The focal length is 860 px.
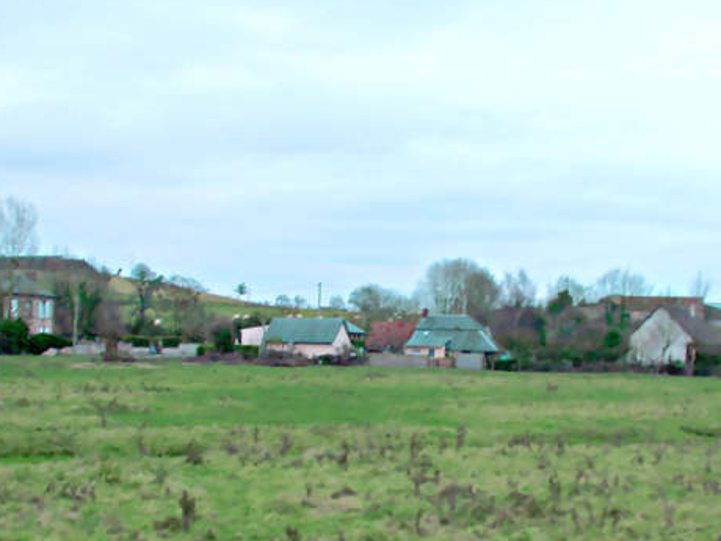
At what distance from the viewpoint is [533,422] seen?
2324 cm

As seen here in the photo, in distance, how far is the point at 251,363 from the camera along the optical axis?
63.6 metres

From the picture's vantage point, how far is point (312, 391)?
1357 inches

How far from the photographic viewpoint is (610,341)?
73.1 metres

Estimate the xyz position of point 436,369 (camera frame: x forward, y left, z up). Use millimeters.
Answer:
(63102, -5573, -7218)

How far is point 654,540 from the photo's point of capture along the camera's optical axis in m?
10.8

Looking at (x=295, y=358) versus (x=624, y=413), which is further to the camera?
(x=295, y=358)

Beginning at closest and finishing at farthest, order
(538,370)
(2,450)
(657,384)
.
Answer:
1. (2,450)
2. (657,384)
3. (538,370)

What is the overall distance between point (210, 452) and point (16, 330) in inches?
2264

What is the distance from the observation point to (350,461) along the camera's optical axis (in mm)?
15783

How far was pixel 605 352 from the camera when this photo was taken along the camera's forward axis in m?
69.3

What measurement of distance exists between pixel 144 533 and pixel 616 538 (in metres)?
5.96

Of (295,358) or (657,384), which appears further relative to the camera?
(295,358)

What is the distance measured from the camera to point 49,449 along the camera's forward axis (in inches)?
692

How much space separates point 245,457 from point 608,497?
6805 millimetres

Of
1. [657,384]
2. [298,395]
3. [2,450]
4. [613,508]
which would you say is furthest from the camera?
[657,384]

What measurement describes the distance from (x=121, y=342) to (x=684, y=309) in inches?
1960

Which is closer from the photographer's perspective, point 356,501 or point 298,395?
point 356,501

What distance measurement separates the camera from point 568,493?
13.1m

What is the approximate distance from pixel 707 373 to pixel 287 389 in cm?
4269

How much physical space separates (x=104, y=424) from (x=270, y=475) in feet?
25.2

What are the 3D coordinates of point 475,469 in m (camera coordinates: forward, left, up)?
(15.16, -2.03, -3.49)

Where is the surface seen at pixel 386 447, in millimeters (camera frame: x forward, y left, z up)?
(17471, -529, -3559)
